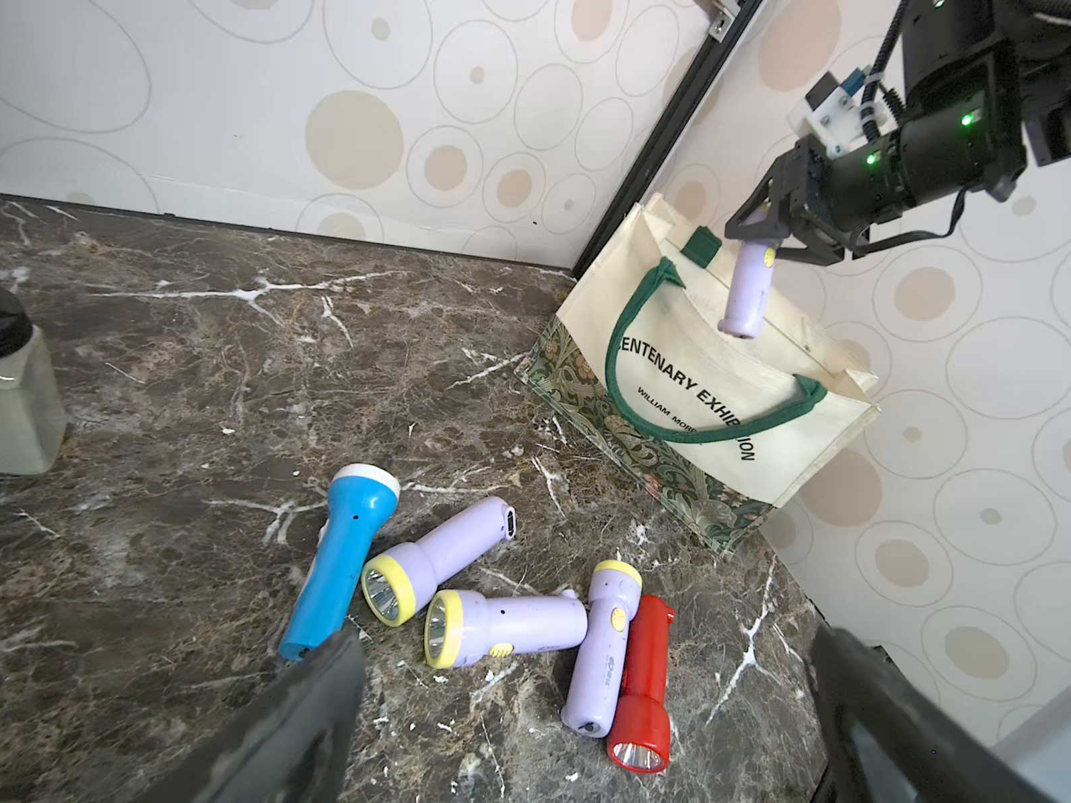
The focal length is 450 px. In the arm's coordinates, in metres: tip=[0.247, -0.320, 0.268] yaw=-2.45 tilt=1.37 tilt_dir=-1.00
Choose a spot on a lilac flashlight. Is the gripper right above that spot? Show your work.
Lilac flashlight: at (405, 573)
Where the gripper would land: below the image
Offset right in the image: about -0.012 m
Offset up in the image: about 0.119 m
Image right, in the arm's axes = (cos(yaw), sin(yaw)) = (cos(-2.45), sin(-2.45)) = (-0.770, -0.638)
Image up, in the arm's axes = (-sin(yaw), cos(yaw)) = (0.638, -0.770)
Move = offset right * image right + offset up * image up = -0.012 * (-0.770, -0.638) + 0.119 * (0.638, -0.770) = (0.085, -0.084) m
Goal = tip + move = (0.247, -0.320) + (0.085, -0.084) = (0.332, -0.404) m
Length of the move = sqrt(0.085^2 + (-0.084)^2) = 0.120 m
Lined up (within 0.02 m)? 0.120 >= 0.02, so no
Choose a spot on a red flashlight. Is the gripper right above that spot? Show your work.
Red flashlight: at (642, 723)
Where the gripper would land: below the image
Offset right in the image: about 0.176 m
Offset up in the image: about 0.067 m
Image right, in the arm's axes = (cos(yaw), sin(yaw)) = (cos(-2.45), sin(-2.45)) = (-0.770, -0.638)
Image up, in the arm's axes = (-sin(yaw), cos(yaw)) = (0.638, -0.770)
Move = offset right * image right + offset up * image up = 0.176 * (-0.770, -0.638) + 0.067 * (0.638, -0.770) = (-0.093, -0.164) m
Goal = tip + move = (0.247, -0.320) + (-0.093, -0.164) = (0.154, -0.484) m
Length of the move = sqrt((-0.093)^2 + (-0.164)^2) = 0.189 m
Lined up (within 0.02 m)? 0.189 >= 0.02, so no
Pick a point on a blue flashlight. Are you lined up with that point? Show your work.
Blue flashlight: at (365, 489)
Where the gripper would land: below the image
Offset right in the image: about -0.055 m
Offset up in the image: about 0.165 m
Image right, in the arm's axes = (cos(yaw), sin(yaw)) = (cos(-2.45), sin(-2.45)) = (-0.770, -0.638)
Image up, in the arm's axes = (-sin(yaw), cos(yaw)) = (0.638, -0.770)
Move = offset right * image right + offset up * image up = -0.055 * (-0.770, -0.638) + 0.165 * (0.638, -0.770) = (0.148, -0.092) m
Goal = tip + move = (0.247, -0.320) + (0.148, -0.092) = (0.395, -0.412) m
Length of the move = sqrt(0.148^2 + (-0.092)^2) = 0.174 m
Lined up (within 0.02 m)? 0.174 >= 0.02, so no
